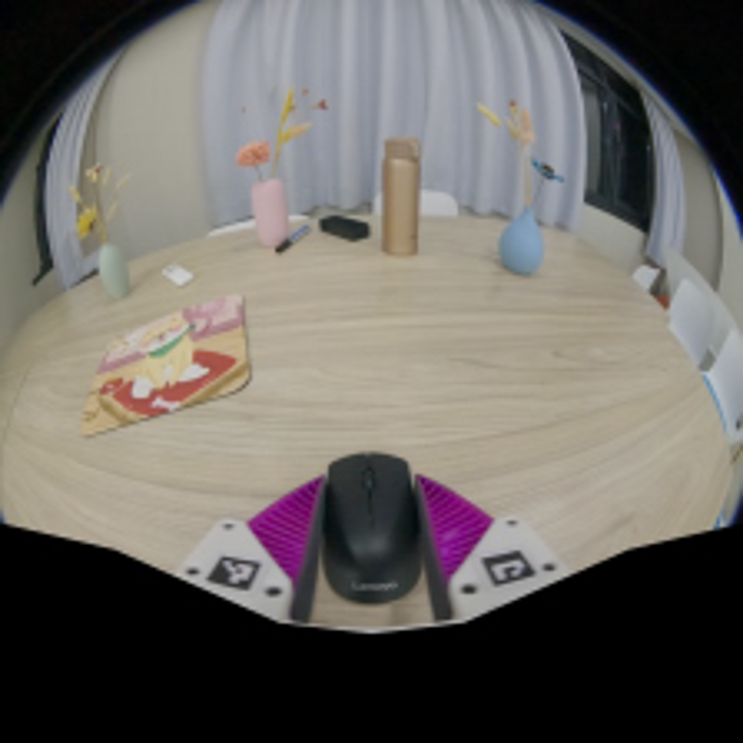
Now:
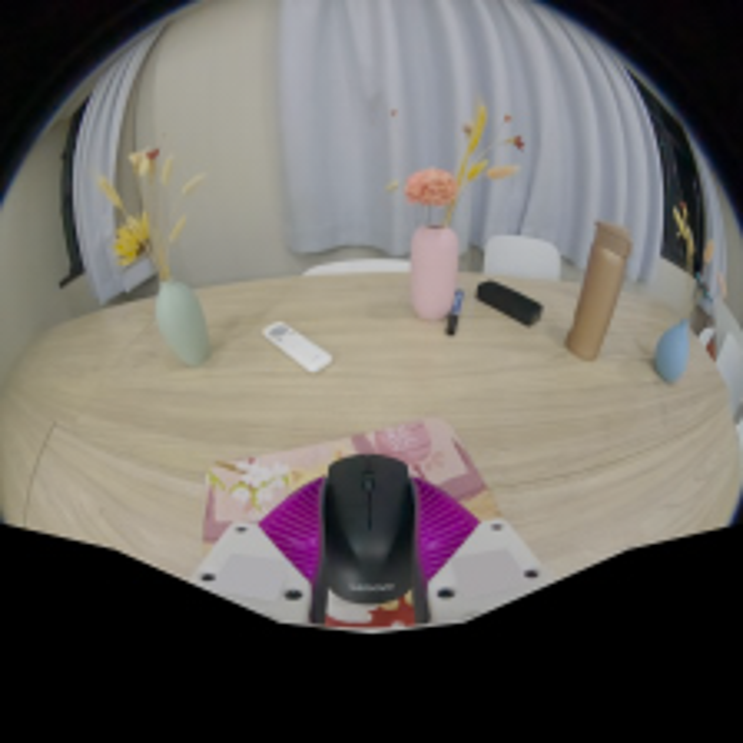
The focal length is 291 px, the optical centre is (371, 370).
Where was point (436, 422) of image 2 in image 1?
[233, 296]
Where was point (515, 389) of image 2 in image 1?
[307, 275]
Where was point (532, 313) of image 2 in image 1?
[359, 231]
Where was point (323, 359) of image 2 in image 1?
[187, 278]
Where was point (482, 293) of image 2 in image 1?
[326, 225]
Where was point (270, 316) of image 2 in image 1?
[171, 262]
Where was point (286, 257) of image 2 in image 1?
[209, 230]
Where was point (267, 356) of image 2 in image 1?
[160, 284]
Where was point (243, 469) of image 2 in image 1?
[126, 336]
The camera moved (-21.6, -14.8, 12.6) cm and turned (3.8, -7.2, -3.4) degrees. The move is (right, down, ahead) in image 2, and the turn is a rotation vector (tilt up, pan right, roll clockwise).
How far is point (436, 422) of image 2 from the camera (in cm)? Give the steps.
Same point in image 1: (233, 296)
Lens distortion: too large to triangulate
Estimated depth ≈ 29.3 cm
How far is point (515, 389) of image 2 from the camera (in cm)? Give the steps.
Same point in image 1: (307, 275)
Lens distortion: too large to triangulate
Estimated depth ≈ 32.9 cm
